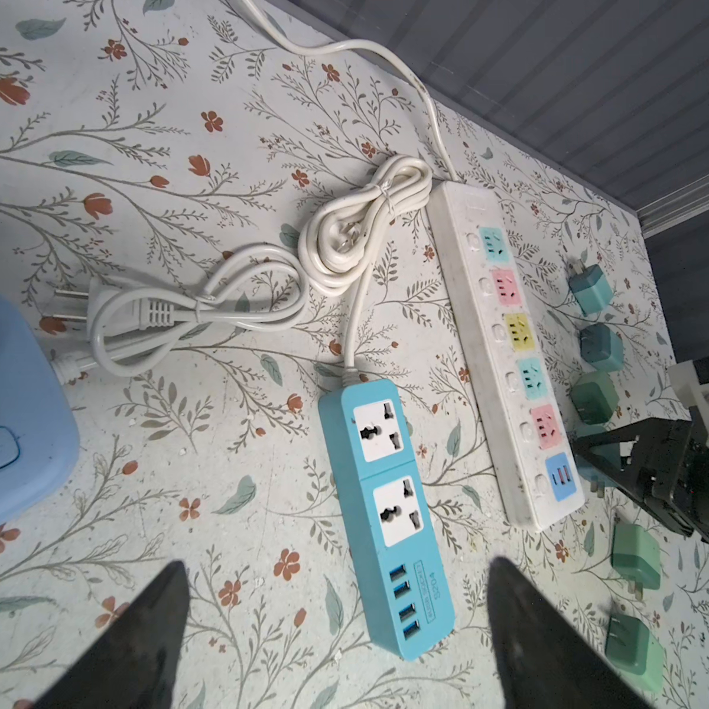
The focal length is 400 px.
Prompt: Rotating the picture 90 degrees counterclockwise, which would sit farther left, the blue power strip at x=386, y=522 or the pale blue socket hub at x=15, y=393?
Options: the pale blue socket hub | the blue power strip
Response: the pale blue socket hub

Prompt: If the pale blue socket hub at x=15, y=393 were moved to the other side of the blue power strip at x=386, y=522, which way would it travel in the picture, right or left?
Options: right | left
Response: right

Prompt: Picture this frame reflected across its vertical center line. On which side of the pale blue socket hub at x=15, y=393, right or left, does the blue power strip at x=386, y=522 land?
Options: right | left
Response: left

